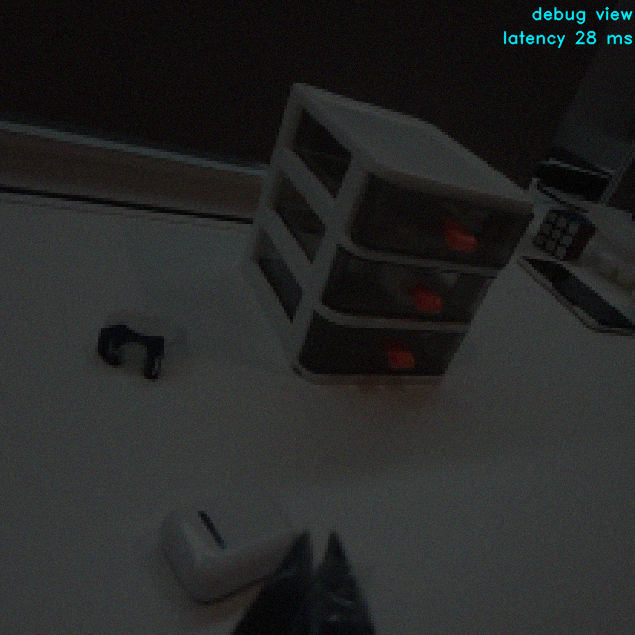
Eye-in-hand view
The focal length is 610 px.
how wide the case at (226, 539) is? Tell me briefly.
For the case at (226, 539), the width is 5.3 centimeters.
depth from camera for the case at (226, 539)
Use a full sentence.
From the look of it, the case at (226, 539) is 25.9 centimeters from the camera.
